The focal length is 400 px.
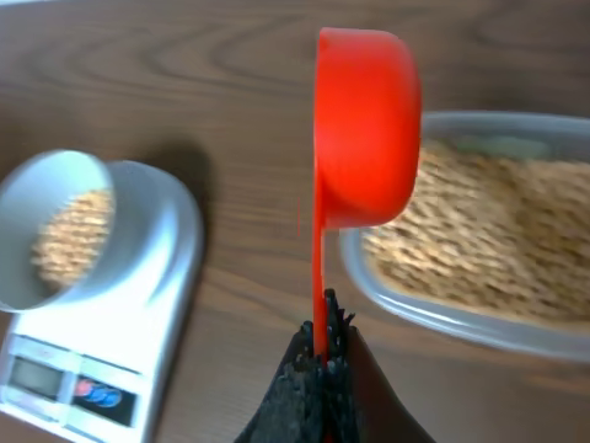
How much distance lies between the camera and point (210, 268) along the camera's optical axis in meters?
0.330

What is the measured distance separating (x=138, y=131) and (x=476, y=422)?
38.5 cm

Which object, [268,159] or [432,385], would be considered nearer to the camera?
[432,385]

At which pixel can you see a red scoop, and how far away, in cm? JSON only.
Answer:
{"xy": [363, 128], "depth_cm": 10.0}

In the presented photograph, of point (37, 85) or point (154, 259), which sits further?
point (37, 85)

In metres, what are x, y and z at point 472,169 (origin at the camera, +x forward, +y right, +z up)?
(0.231, 0.106, 0.031)

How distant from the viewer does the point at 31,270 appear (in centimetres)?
32.1

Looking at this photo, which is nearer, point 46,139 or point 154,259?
point 154,259

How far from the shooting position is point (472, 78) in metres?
0.303

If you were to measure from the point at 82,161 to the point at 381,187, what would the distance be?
0.272 metres

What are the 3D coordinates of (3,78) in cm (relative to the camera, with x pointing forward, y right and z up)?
(52.9, -37.5, 18.5)

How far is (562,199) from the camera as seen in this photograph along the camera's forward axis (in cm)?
21.2

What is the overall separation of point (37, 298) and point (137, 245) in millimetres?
82

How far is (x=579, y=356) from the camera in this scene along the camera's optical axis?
17.0cm

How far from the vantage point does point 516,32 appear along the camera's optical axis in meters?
0.302

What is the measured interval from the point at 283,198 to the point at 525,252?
0.181m

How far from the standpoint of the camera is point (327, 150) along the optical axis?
10.0cm

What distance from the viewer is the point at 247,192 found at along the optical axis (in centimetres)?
34.1
